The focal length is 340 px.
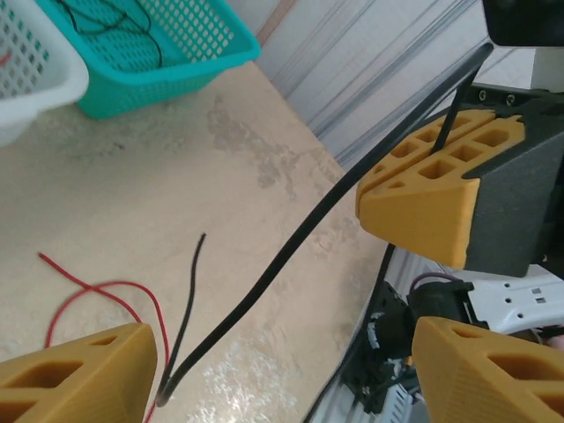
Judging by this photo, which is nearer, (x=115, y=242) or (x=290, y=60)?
(x=115, y=242)

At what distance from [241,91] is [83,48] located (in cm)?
32.3

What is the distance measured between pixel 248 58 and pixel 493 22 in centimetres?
35.2

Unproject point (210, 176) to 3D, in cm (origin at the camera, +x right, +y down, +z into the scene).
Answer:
(-9.0, -4.3, 45.3)

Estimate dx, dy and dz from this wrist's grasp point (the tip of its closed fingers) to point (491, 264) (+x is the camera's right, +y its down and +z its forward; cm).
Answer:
(7.8, -1.4, 3.2)

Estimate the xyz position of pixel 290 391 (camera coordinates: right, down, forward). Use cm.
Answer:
(1.3, 20.1, 37.6)

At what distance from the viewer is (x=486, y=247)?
0.121 metres

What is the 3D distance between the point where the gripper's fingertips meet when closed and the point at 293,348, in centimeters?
33.9

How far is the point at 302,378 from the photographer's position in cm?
39.3

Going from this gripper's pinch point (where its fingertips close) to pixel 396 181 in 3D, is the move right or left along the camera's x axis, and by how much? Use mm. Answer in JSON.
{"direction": "right", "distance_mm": 43}

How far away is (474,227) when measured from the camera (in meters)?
0.116

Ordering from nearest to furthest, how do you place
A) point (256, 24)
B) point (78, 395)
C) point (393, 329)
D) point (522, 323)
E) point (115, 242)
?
1. point (78, 395)
2. point (115, 242)
3. point (522, 323)
4. point (393, 329)
5. point (256, 24)

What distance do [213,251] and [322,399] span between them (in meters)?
0.214

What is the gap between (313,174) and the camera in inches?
23.75

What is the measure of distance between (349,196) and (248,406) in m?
0.406

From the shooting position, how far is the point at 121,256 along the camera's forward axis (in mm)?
334

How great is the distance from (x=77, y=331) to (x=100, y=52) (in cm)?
34.2

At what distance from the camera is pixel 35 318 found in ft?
0.883

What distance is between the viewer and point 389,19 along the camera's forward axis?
1.923ft

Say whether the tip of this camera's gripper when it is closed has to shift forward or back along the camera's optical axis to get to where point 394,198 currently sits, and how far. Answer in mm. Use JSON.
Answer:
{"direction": "forward", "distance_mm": 27}

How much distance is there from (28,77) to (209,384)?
0.322 metres

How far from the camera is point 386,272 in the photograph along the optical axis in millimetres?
573

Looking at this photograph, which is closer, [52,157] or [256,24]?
[52,157]

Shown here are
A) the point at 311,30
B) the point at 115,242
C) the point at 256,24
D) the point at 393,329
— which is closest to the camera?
the point at 115,242

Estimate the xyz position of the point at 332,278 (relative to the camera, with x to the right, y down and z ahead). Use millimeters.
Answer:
(80, 102, 506)

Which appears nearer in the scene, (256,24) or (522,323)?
(522,323)

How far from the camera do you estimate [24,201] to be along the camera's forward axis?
0.303 m
